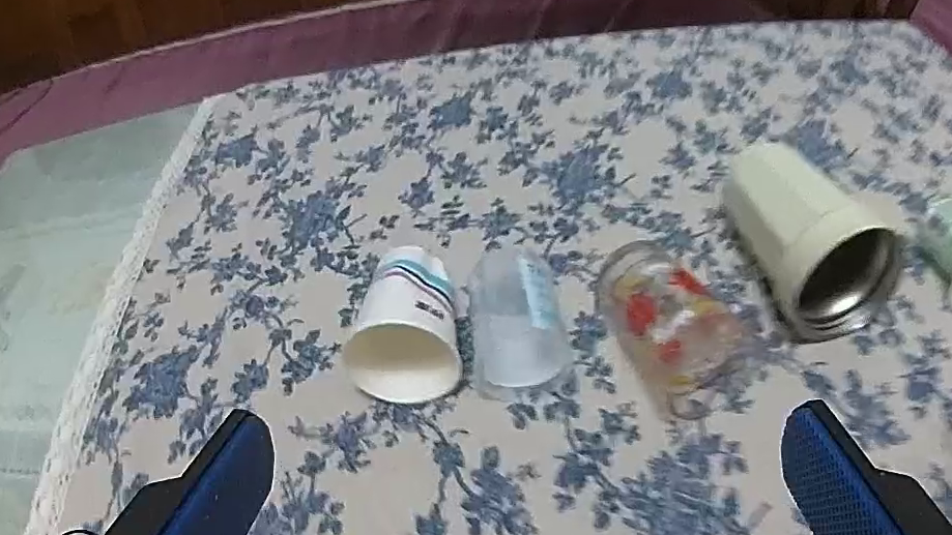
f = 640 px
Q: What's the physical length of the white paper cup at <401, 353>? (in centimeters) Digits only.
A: 9.8
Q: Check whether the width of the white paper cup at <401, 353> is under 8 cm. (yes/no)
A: Yes
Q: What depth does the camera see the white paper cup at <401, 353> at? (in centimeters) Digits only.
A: 36.8
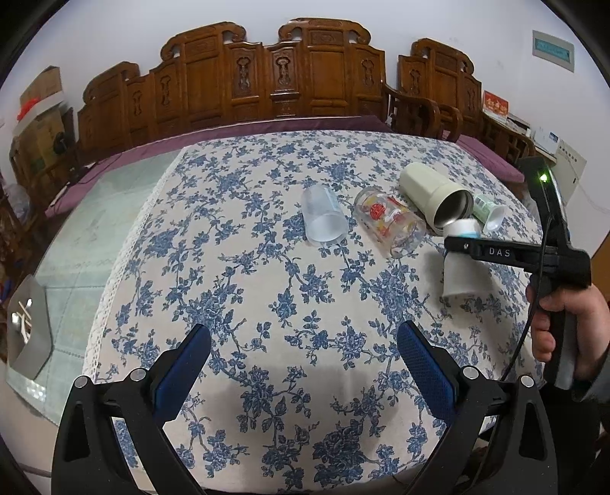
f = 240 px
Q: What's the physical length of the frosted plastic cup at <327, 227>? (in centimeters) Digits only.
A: 9.2
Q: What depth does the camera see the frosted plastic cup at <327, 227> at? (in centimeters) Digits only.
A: 32.7
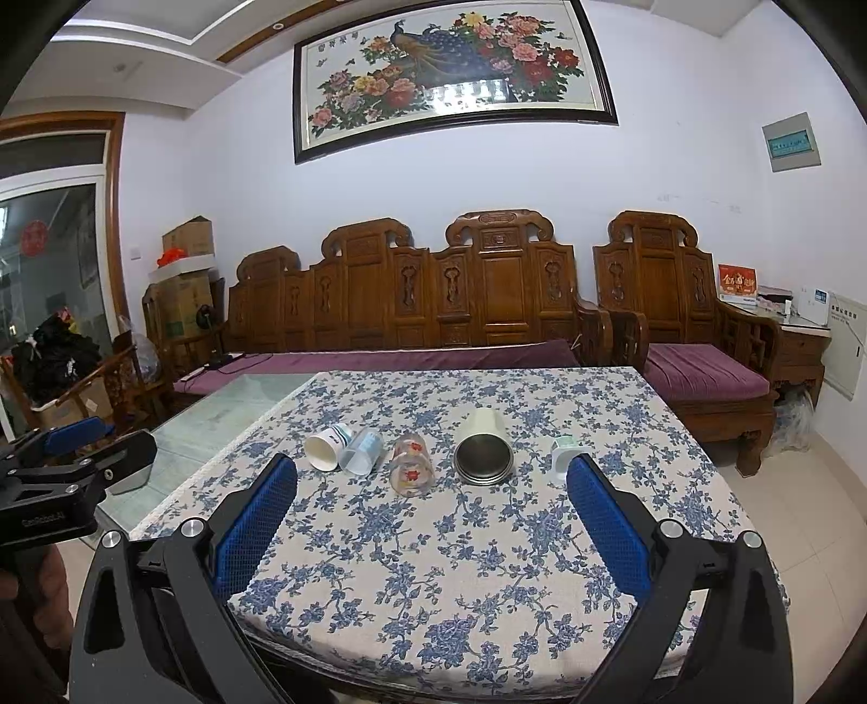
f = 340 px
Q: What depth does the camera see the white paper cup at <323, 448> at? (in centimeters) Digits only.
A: 55.3
